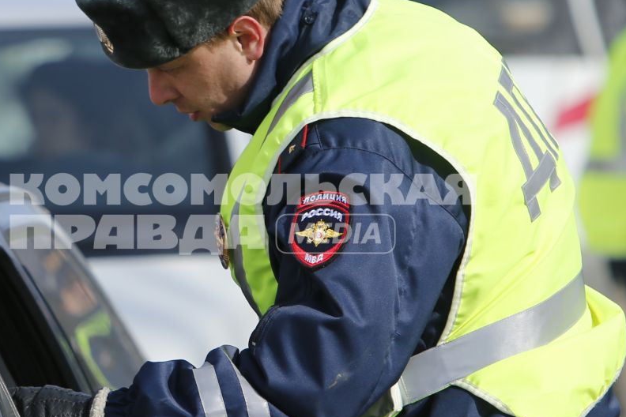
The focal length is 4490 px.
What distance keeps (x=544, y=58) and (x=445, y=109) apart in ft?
38.5

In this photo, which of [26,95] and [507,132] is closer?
[507,132]

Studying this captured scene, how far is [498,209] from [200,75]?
0.46m

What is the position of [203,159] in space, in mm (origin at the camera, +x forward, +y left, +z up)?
(10997, 268, 119)

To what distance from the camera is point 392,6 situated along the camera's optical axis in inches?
245

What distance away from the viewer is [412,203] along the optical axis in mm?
5710

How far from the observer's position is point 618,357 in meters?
6.43

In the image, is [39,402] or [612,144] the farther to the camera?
[612,144]

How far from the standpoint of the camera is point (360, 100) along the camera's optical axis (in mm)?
5786

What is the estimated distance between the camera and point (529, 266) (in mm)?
6039

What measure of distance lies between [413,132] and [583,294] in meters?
0.75

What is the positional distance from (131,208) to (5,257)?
4230mm

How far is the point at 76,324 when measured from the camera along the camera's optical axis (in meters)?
6.98

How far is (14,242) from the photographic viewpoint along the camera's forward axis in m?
6.69

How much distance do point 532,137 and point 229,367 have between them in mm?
768

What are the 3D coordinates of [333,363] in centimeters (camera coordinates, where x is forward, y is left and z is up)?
(552, -3, -19)

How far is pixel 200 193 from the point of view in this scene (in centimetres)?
1082

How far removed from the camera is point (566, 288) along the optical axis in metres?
6.24

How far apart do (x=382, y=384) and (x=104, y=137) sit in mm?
5481

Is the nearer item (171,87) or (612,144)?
(171,87)

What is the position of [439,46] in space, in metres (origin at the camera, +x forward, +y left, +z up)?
(6.01, -0.17, 0.22)
